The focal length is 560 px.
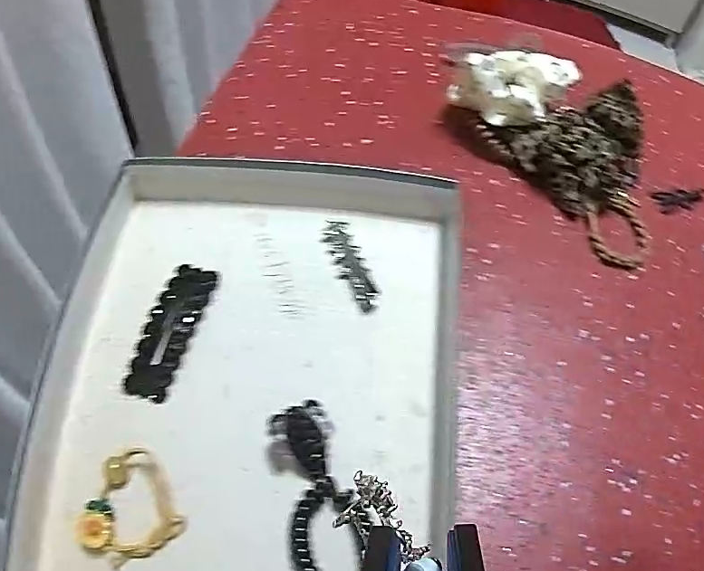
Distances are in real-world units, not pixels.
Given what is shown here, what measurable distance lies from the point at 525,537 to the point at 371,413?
0.102 meters

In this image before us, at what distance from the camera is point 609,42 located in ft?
3.239

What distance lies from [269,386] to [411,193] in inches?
5.66

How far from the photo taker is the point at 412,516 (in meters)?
0.253

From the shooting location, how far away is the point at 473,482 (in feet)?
0.875

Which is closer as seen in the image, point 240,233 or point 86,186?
point 240,233

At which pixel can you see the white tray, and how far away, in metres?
(236,177), 0.342 metres

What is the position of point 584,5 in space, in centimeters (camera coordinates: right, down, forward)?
(74.5, -100.9, 165.0)

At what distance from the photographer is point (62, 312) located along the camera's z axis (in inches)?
10.94

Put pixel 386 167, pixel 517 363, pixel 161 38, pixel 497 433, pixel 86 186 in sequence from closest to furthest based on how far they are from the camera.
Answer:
1. pixel 497 433
2. pixel 517 363
3. pixel 386 167
4. pixel 86 186
5. pixel 161 38

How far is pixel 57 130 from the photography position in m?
0.476

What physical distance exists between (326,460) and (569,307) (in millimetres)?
176

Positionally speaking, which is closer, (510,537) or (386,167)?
(510,537)

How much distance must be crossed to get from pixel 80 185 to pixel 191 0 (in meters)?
0.306

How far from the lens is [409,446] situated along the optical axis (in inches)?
10.73

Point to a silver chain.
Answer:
(371, 506)

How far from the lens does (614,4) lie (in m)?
1.571

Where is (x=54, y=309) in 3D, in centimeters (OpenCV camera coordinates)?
(-28.3, 1.0, 48.1)

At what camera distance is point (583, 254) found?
352mm
